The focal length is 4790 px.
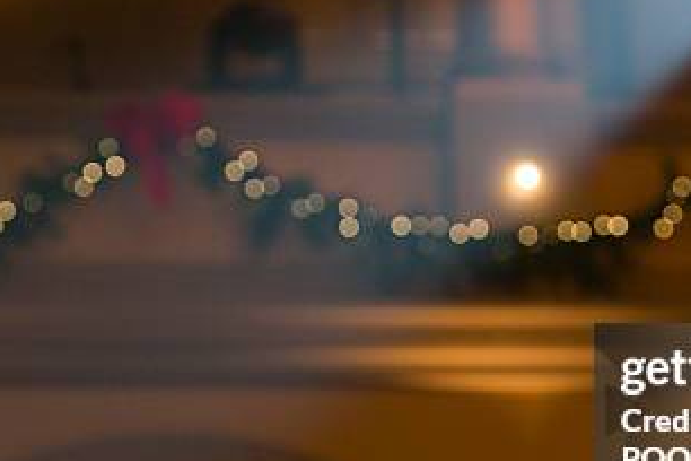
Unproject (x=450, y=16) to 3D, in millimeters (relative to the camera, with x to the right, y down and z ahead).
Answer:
(459, -933, 20922)

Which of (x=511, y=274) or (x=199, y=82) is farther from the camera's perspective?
(x=199, y=82)

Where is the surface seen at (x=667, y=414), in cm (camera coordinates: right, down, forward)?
(87, 50, 1296)

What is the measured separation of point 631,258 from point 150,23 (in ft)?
15.3

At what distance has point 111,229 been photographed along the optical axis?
1667cm

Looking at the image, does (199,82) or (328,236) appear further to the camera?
(199,82)

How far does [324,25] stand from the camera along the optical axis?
2090cm

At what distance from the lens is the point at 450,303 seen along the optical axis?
16323mm

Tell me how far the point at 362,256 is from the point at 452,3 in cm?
452

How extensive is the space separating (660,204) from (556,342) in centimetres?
84

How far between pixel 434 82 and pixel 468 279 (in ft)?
13.8

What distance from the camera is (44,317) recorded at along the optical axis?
15999mm

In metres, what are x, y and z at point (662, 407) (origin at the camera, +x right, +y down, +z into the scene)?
(0.86, 0.48, 12.93)

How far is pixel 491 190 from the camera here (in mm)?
17118

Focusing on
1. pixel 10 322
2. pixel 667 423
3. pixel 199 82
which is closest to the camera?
pixel 667 423

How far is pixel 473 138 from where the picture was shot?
56.6 ft

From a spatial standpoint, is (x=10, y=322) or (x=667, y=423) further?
(x=10, y=322)

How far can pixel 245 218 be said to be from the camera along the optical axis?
16.7 meters

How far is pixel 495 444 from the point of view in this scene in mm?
16176

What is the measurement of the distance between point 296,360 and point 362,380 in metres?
0.23

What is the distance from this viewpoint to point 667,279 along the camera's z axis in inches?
667

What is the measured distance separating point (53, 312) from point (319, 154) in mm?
1550

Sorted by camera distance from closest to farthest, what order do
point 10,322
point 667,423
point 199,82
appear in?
point 667,423 < point 10,322 < point 199,82
